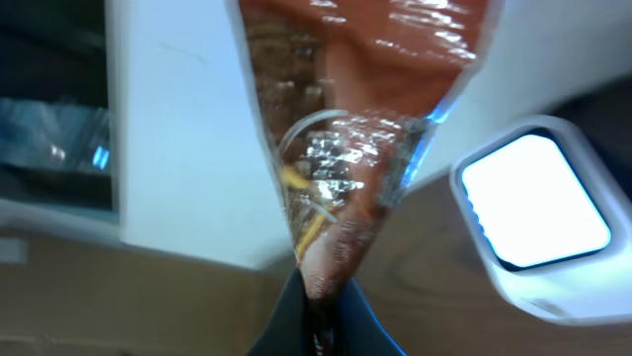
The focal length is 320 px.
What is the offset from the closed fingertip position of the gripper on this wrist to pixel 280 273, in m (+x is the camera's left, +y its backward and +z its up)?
(0.074, -0.641, -0.187)

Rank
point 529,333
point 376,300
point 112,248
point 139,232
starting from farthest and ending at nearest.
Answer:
point 112,248, point 139,232, point 376,300, point 529,333

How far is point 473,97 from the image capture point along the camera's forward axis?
28.4 cm

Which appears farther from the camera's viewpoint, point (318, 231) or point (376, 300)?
point (376, 300)

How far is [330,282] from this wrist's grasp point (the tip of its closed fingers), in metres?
0.019

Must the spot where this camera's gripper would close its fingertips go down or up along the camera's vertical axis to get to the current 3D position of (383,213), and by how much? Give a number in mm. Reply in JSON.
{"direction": "up", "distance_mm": 26}

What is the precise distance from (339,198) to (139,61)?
27.9cm

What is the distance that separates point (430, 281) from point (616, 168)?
194 mm

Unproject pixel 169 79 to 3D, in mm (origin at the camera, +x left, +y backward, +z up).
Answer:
(135, -299, 91)

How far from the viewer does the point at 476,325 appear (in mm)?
291

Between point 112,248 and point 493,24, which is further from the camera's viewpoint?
point 112,248

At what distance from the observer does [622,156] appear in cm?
23.2

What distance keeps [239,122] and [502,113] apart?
10.33 inches

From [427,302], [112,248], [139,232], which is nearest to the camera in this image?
[427,302]

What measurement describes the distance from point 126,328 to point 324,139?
33.95 inches

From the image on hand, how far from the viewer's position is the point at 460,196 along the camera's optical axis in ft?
0.796

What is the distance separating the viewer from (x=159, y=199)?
53.9cm

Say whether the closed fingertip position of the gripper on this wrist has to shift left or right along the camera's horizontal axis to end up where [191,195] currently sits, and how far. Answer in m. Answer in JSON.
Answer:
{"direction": "left", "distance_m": 0.198}

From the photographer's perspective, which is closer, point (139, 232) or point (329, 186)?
point (329, 186)

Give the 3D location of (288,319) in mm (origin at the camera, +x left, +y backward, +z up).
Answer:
(5, -65, -29)

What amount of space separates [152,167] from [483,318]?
17.15 inches

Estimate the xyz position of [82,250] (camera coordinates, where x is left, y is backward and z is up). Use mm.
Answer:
(534, -735, -171)

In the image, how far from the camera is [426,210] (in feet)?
1.281

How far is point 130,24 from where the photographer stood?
0.251 m

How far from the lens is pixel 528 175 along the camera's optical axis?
20.6 cm

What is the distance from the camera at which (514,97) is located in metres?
0.280

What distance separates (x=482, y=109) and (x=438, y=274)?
6.94 inches
